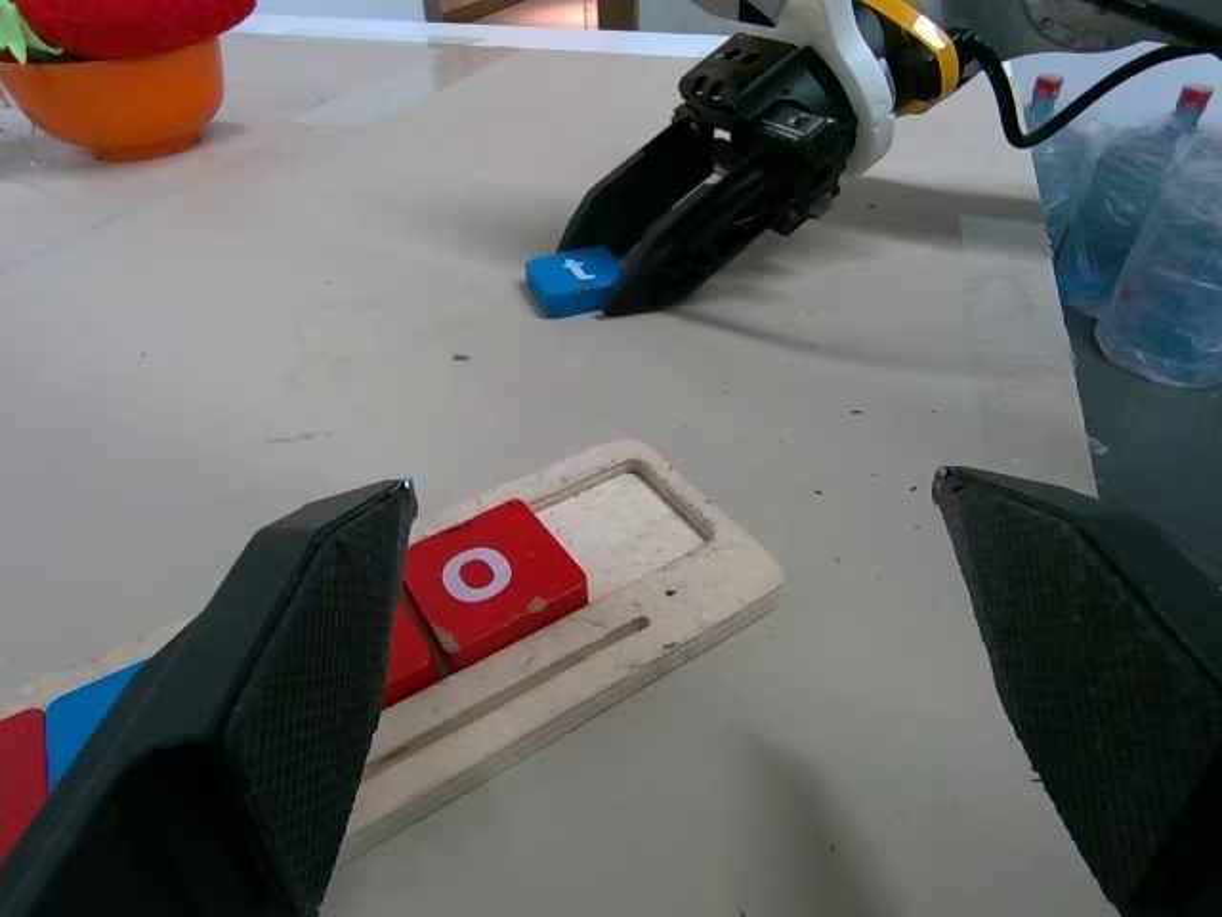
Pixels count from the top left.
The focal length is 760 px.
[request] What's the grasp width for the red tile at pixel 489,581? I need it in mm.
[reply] 32 millimeters
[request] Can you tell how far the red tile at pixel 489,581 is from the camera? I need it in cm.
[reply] 15.6 centimeters
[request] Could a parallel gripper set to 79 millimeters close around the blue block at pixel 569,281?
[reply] yep
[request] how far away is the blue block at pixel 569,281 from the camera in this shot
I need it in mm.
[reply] 259 millimeters
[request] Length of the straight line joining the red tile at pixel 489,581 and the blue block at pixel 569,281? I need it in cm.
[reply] 13.5 centimeters
